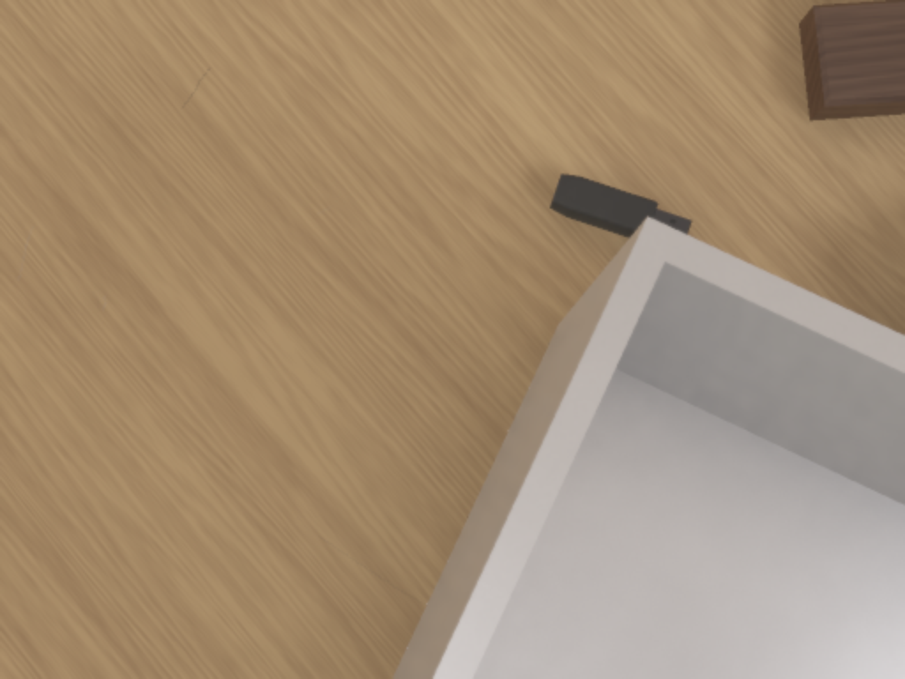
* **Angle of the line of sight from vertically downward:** 6°
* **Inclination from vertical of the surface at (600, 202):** 90°
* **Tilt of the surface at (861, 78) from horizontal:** 0°
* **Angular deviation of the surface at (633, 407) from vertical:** 90°
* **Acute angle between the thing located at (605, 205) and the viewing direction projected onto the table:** 72°
